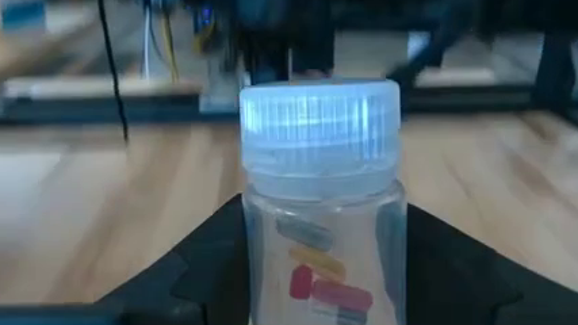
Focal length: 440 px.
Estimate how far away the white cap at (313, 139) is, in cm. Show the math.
True size ≈ 2.9 cm
Endpoints: (242, 139), (398, 139)
Size in the image = 398 − 242 = 156 px
Depth = focal length × true size ÷ size in the image = 440 × 2.9 ÷ 156 = 8.2 cm
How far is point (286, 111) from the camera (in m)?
0.076
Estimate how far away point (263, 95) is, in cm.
7.9
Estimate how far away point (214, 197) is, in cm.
39.3
